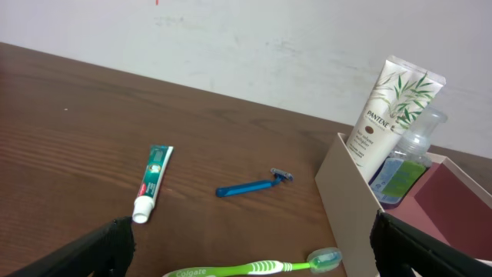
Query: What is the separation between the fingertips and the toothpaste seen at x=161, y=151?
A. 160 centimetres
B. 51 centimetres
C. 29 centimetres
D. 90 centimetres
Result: C. 29 centimetres
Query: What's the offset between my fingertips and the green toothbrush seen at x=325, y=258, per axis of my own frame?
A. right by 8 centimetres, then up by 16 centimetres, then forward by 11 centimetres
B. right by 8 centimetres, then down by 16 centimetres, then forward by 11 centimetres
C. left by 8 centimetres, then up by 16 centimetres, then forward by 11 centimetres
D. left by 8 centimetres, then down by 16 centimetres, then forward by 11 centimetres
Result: B. right by 8 centimetres, then down by 16 centimetres, then forward by 11 centimetres
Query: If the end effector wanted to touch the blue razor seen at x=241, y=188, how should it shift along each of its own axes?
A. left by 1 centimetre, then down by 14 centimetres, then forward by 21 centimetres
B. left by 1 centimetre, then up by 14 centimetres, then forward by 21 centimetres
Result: A. left by 1 centimetre, then down by 14 centimetres, then forward by 21 centimetres
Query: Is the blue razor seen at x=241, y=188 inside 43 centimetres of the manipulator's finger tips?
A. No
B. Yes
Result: B. Yes
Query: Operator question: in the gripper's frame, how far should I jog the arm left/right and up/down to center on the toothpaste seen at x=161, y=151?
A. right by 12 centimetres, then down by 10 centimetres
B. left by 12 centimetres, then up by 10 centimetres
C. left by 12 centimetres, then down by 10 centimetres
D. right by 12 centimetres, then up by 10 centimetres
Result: C. left by 12 centimetres, then down by 10 centimetres
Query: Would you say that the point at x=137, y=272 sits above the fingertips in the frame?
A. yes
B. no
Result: B. no
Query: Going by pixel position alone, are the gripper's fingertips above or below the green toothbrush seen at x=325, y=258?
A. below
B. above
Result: B. above
